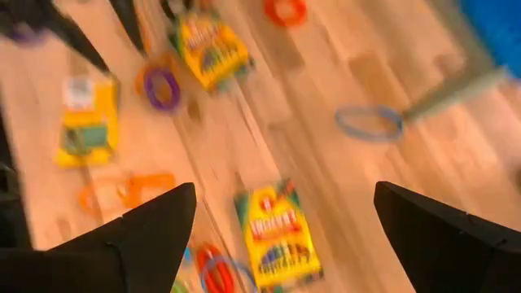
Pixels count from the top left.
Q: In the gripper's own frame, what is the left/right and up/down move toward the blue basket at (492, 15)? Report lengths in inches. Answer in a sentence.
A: The in-plane displacement from the gripper axis to the blue basket at (492, 15) amounts to 10.2 in right and 3.6 in up.
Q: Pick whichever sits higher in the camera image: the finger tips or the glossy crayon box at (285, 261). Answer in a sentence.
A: The finger tips are higher in the camera image.
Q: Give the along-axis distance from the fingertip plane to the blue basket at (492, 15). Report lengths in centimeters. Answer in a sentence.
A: Projected onto the approach axis, the distance from the fingertips to the blue basket at (492, 15) comes to 25.0 cm.
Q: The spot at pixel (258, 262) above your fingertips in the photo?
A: No.
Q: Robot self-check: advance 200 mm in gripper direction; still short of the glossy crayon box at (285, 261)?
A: no
